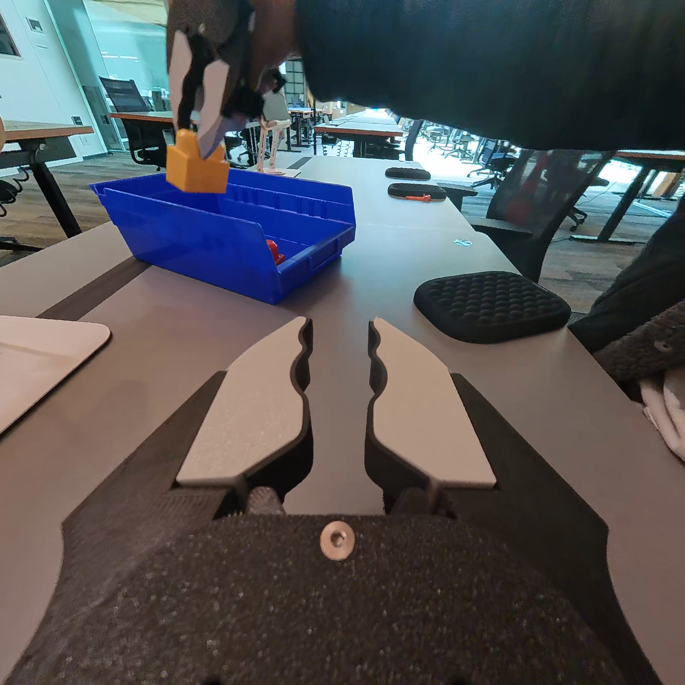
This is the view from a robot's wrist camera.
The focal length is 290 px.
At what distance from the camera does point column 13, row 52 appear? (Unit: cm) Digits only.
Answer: 361
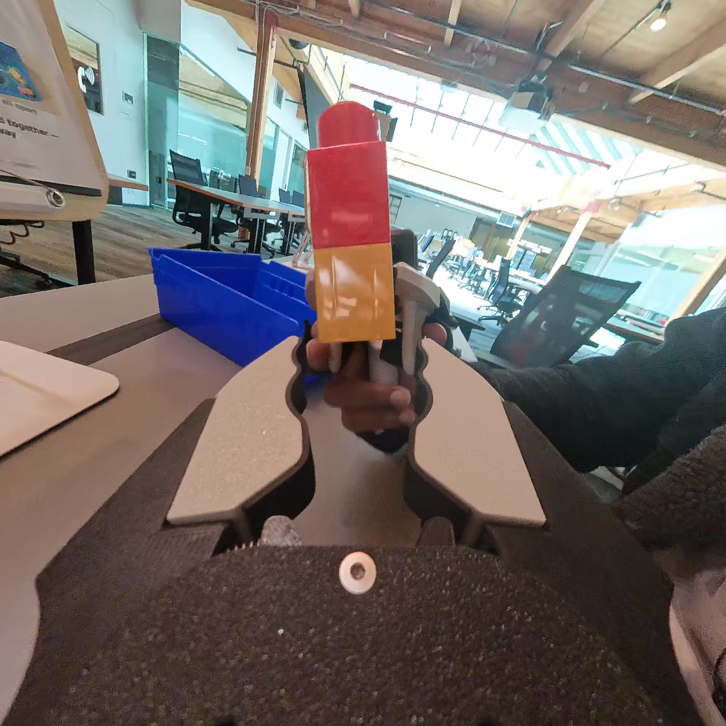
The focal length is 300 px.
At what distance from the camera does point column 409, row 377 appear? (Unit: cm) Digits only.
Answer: 23
